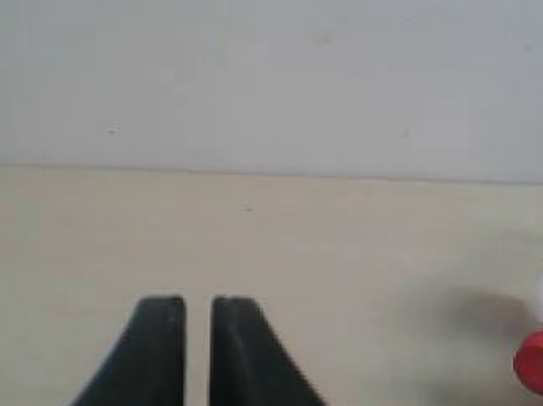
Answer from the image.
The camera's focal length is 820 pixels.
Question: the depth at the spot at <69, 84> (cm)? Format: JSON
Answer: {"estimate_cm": 64.8}

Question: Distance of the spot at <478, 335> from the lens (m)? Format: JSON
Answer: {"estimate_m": 0.536}

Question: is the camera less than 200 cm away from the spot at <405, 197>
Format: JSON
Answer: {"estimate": true}

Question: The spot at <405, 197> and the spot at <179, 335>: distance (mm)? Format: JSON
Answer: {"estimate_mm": 614}

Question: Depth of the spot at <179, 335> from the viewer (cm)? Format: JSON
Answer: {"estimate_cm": 10.2}

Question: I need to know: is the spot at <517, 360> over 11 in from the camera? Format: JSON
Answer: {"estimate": true}

